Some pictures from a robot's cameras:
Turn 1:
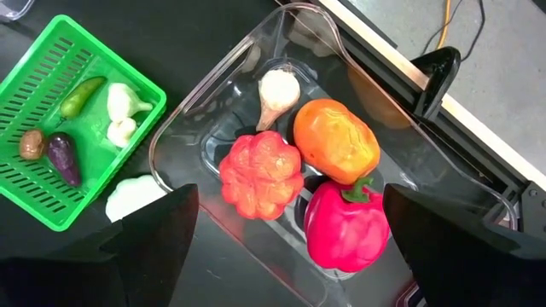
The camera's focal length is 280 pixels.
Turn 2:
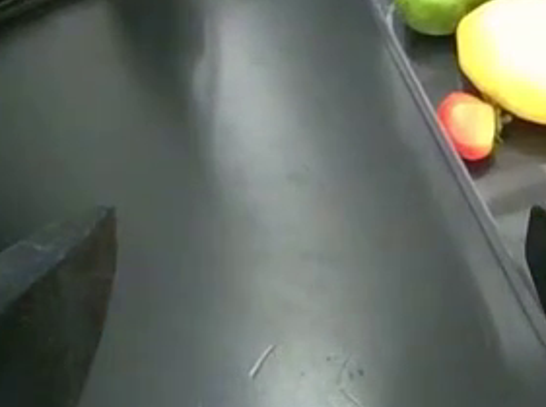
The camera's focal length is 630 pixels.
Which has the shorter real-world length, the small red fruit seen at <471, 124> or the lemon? the small red fruit
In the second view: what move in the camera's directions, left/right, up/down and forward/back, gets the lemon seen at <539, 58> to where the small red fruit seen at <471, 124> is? 3 cm to the left, 3 cm down and 2 cm forward
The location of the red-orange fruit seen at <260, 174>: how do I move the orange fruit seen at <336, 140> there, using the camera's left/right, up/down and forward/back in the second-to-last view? 7 cm to the left, 3 cm down and 0 cm back
